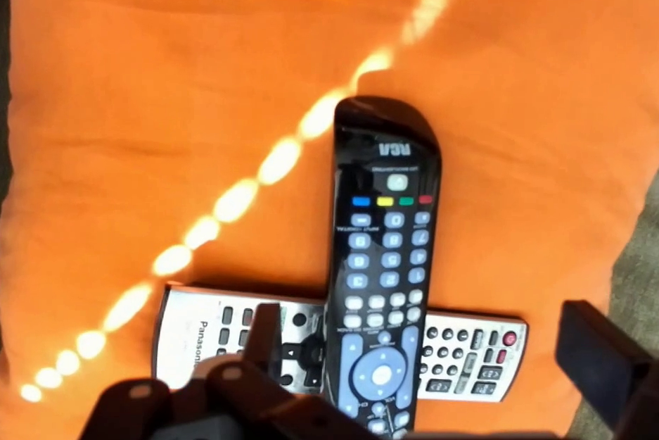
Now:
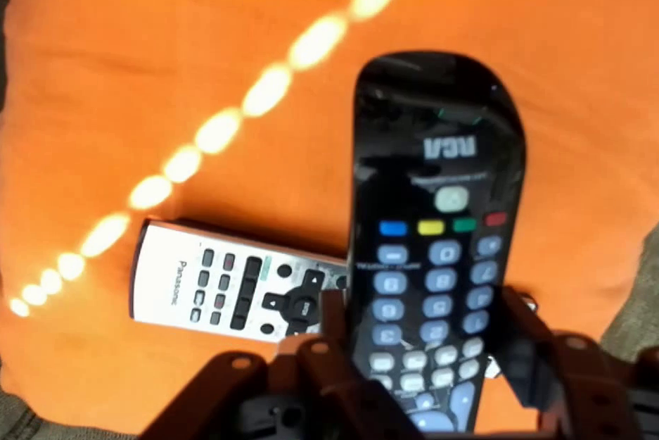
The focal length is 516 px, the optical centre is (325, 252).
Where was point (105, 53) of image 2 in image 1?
[122, 140]
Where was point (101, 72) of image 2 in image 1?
[119, 157]
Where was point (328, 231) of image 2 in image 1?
hidden
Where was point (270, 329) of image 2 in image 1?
[289, 379]
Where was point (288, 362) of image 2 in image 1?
on the gripper
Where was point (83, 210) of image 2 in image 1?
[101, 287]
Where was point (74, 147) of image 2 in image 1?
[92, 228]
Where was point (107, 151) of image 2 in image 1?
[125, 229]
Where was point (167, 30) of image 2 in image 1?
[181, 115]
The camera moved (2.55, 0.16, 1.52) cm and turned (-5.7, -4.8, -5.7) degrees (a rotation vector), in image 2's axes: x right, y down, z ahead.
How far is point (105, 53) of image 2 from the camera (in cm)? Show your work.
Match in image 1: (122, 140)
Lens distortion: small
With the camera's turn undone = (122, 140) rotated by (5.7, 4.8, 5.7) degrees = (180, 71)
Parallax in x = 180 − 105 = 75 px
Pixels from centre = 180 − 325 = -145 px
Depth = (focal length × move right − pixels from centre × move ahead) / parallax = (516 × 2.55 − (-145) × 1.52) / 75 = (1315.8 − (-220.4)) / 75 = 1536.2 / 75 = 20.5 cm
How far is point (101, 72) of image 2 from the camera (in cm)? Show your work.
Match in image 1: (119, 157)
Lens distortion: small
With the camera's turn undone = (119, 157) rotated by (5.7, 4.8, 5.7) degrees = (176, 88)
Parallax in x = 176 − 101 = 75 px
Pixels from centre = 176 − 325 = -149 px
Depth = (focal length × move right − pixels from centre × move ahead) / parallax = (516 × 2.55 − (-149) × 1.52) / 75 = (1315.8 − (-226.48)) / 75 = 1542.28 / 75 = 20.6 cm
